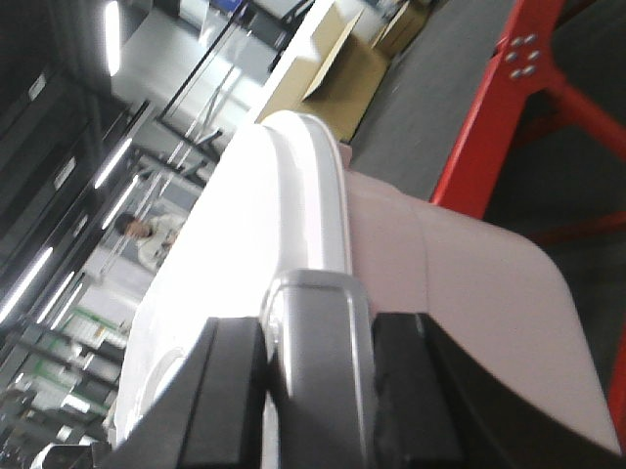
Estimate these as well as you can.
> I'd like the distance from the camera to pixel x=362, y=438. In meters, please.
Somewhere near 0.091 meters.
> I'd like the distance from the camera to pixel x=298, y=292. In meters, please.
Somewhere near 0.113 meters.
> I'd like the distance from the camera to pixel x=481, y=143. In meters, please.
Somewhere near 0.808 meters.
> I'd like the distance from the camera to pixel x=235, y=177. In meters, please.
Somewhere near 0.244 meters.
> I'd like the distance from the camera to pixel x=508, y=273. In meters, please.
Somewhere near 0.224 meters.
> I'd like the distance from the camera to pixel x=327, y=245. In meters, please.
Somewhere near 0.146 meters.
